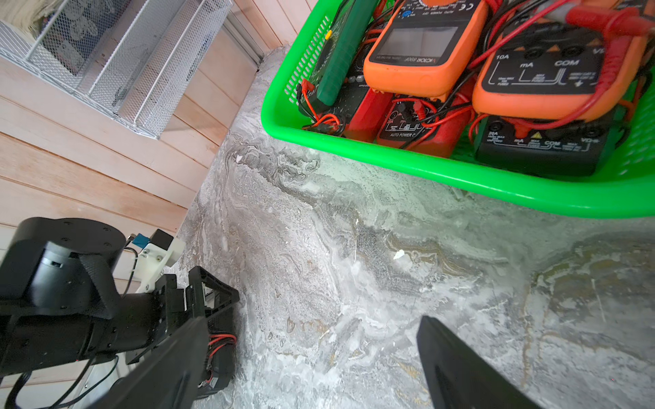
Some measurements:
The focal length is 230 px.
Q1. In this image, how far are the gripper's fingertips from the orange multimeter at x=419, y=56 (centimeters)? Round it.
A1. 21 centimeters

